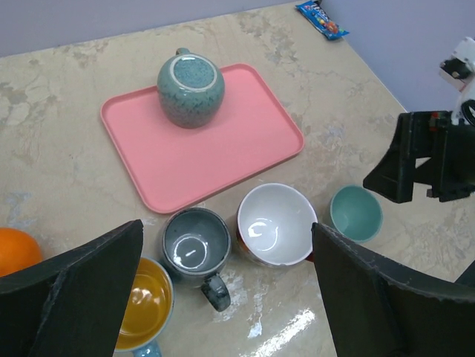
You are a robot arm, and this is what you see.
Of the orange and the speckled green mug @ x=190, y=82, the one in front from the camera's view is the orange.
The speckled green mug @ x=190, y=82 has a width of 10.0 cm.
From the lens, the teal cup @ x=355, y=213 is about 48.4 cm away.
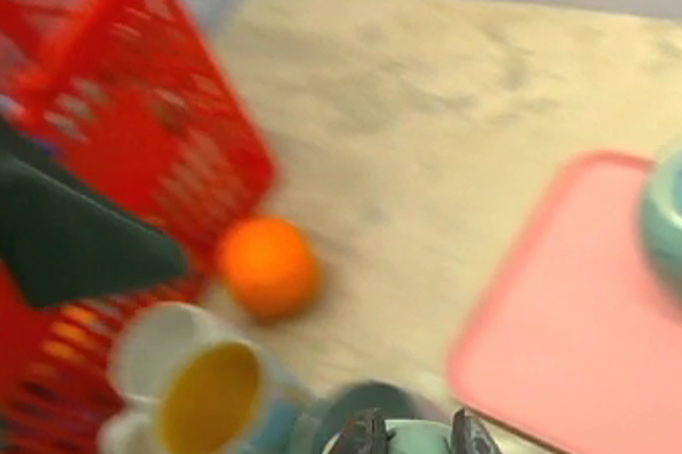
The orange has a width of 6.7 cm.
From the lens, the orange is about 58.9 cm away.
